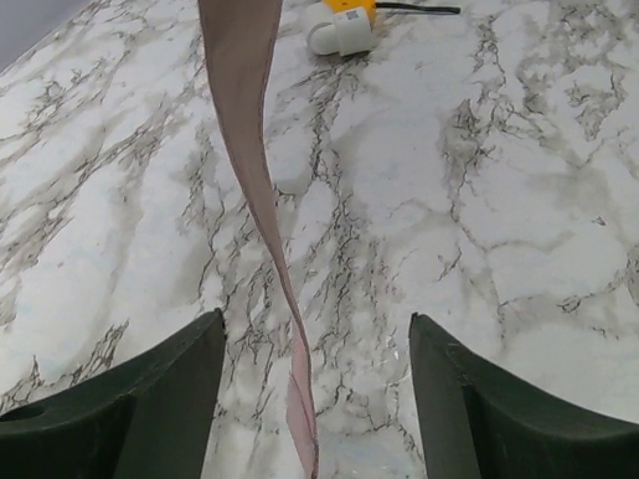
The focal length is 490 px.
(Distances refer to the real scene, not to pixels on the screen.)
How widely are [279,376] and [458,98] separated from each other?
0.273m

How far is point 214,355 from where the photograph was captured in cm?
13.7

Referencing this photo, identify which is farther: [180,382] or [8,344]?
[8,344]

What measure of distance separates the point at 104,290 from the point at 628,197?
13.65 inches

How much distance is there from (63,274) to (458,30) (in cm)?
40.6

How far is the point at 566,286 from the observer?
0.892 ft

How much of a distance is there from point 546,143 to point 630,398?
19.5 cm

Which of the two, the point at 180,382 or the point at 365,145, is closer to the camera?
the point at 180,382

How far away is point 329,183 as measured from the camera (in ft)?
1.175

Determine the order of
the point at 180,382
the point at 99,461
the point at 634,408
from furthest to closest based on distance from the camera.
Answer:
the point at 634,408, the point at 180,382, the point at 99,461

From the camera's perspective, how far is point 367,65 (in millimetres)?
454

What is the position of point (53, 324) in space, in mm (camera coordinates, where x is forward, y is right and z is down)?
(310, -169, 54)

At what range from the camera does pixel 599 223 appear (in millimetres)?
297

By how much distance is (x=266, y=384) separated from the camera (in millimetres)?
261

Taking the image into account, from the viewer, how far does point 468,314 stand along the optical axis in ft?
0.884

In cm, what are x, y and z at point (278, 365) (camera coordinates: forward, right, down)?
(26.7, -2.3, 7.0)

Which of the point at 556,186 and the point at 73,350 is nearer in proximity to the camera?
the point at 73,350

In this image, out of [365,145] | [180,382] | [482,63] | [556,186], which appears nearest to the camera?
[180,382]

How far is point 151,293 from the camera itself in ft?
1.033

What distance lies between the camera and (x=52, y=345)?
0.299 meters

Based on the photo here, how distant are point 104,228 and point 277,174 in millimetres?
133

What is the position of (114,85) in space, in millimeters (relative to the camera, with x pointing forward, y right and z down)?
(500, -205, -154)

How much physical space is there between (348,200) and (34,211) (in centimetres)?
24.8
